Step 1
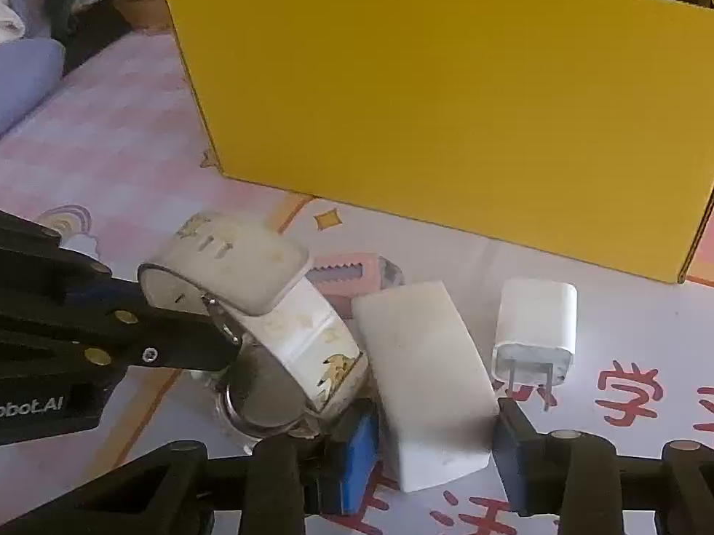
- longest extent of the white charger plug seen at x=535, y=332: 4 cm.
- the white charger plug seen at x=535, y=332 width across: 3 cm.
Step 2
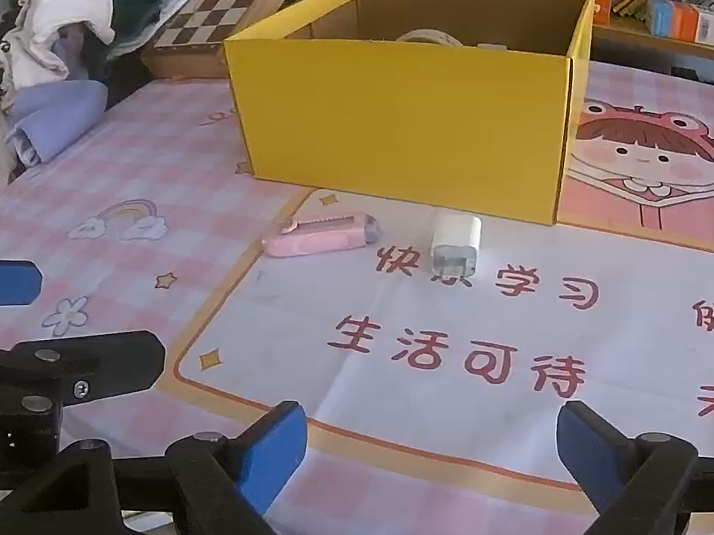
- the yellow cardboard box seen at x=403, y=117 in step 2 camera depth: 33 cm.
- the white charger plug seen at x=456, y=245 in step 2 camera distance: 31 cm.
